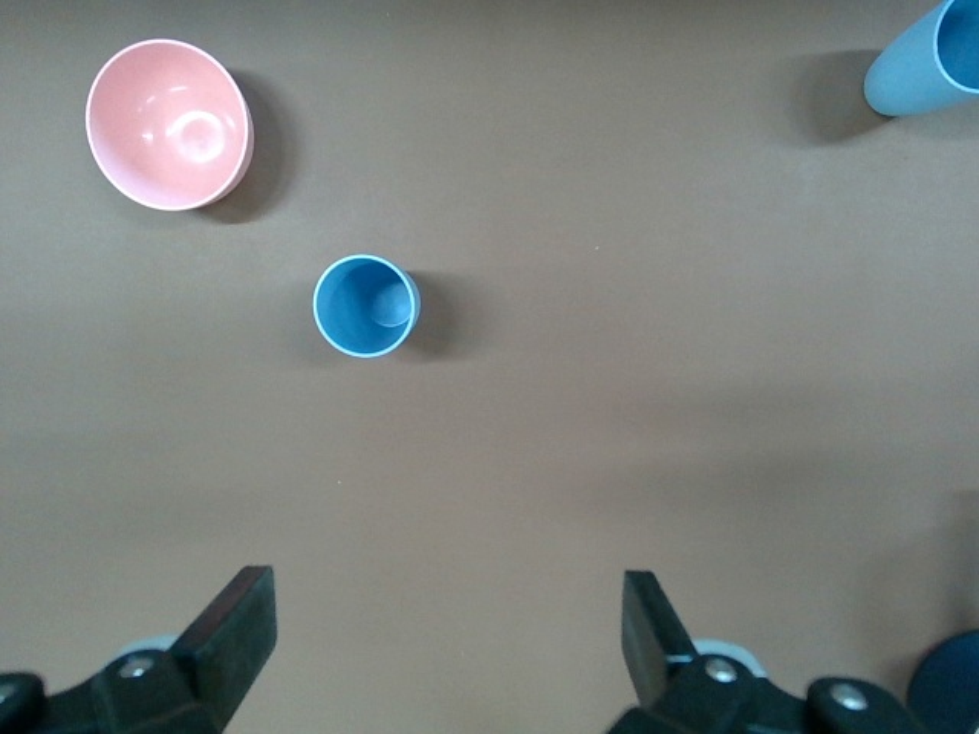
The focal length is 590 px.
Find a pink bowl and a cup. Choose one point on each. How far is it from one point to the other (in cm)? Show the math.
Pink bowl: at (169, 121), depth ≈ 52.2 cm
Cup: at (364, 298), depth ≈ 54.9 cm
Offset across the image ≈ 23.0 cm
Depth offset = 54.9 - 52.2 = 2.7 cm
Distance = √(offset across the image² + depth offset²) = √(23.0² + 2.7²) = 23.2 cm
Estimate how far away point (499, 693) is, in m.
0.621
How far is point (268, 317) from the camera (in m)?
0.563
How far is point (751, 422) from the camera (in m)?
0.571
